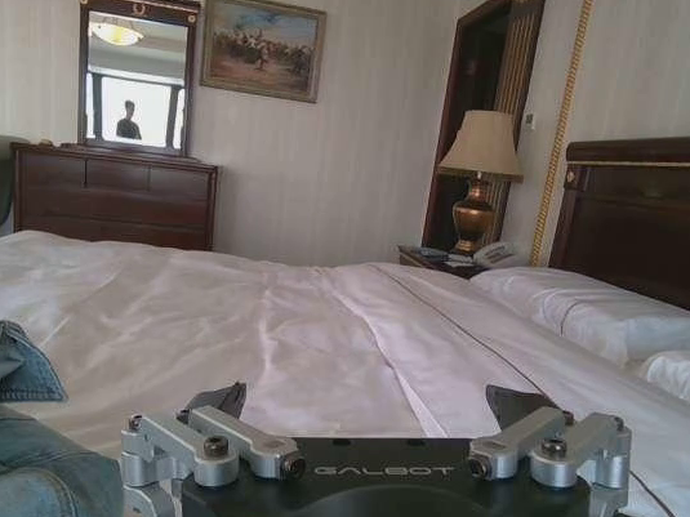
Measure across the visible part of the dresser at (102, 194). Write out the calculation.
Real size ≈ 115.8 cm
Edges: (16, 187), (215, 205)
Size in the image = √((215 − 16)² + (205 − 187)²) = 200 px
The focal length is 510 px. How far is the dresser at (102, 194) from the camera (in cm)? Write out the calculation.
Depth = focal length × real size ÷ size in the image = 510 × 115.8 ÷ 200 = 295.3 cm
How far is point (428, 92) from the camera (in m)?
3.832
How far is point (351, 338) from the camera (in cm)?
103.5
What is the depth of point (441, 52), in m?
3.784
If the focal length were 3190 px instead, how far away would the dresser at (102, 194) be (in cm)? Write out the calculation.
Depth = focal length × real size ÷ size in the image = 3190 × 115.8 ÷ 200 = 1847.0 cm
